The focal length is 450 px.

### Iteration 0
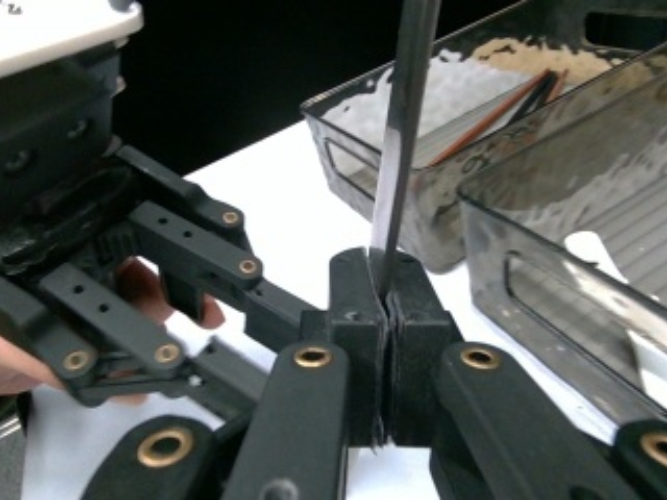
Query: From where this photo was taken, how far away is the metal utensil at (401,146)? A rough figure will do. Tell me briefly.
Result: Approximately 77mm.
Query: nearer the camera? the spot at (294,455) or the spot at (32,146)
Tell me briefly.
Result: Pretty sure it's the spot at (294,455).

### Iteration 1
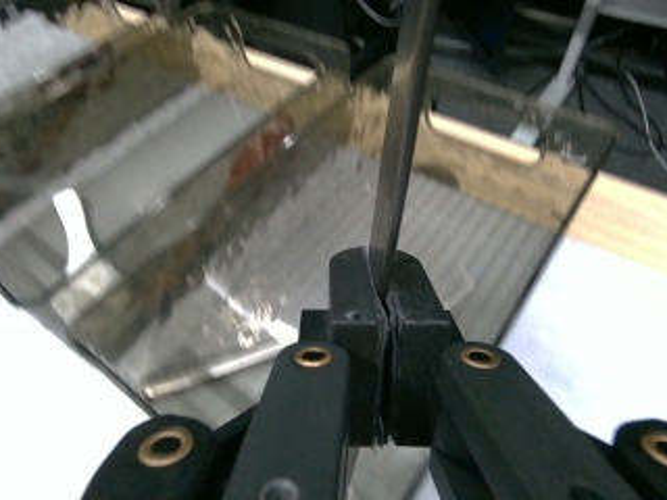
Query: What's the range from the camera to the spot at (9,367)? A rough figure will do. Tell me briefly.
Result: 266mm or so.

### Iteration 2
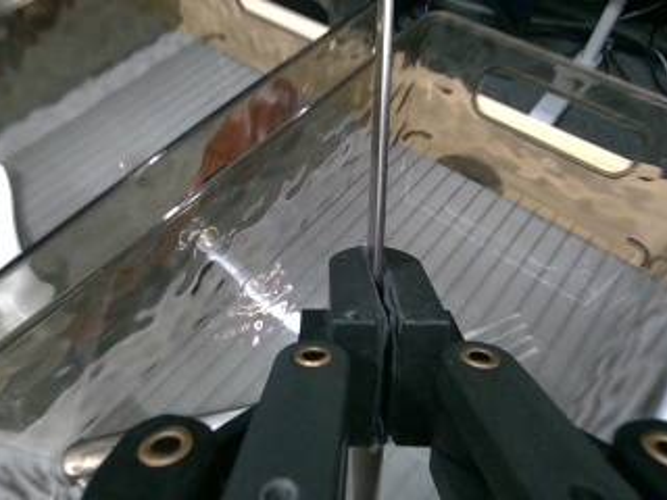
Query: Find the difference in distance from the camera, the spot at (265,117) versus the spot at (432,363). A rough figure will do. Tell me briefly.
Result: About 132mm further away.
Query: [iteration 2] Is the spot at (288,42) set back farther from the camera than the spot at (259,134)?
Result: Yep
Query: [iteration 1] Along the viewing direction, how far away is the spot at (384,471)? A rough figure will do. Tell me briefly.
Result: About 218mm.
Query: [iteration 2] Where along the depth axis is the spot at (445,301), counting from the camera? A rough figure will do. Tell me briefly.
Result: Somewhere near 220mm.
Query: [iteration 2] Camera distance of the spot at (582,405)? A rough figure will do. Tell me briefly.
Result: Estimated at 186mm.
